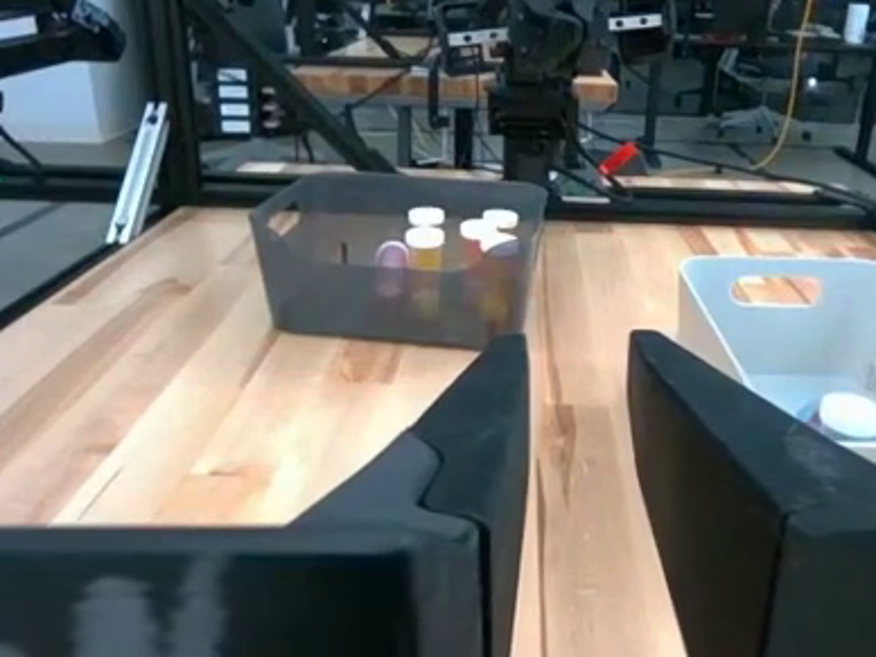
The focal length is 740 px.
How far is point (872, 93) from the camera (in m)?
4.12
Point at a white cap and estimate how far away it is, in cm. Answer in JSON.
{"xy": [854, 418], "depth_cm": 34.7}
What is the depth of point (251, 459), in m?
0.37
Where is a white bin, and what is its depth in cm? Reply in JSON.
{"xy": [834, 344], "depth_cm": 45.7}
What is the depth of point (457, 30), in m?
0.57
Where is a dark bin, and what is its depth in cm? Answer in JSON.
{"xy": [323, 226], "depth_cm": 58.8}
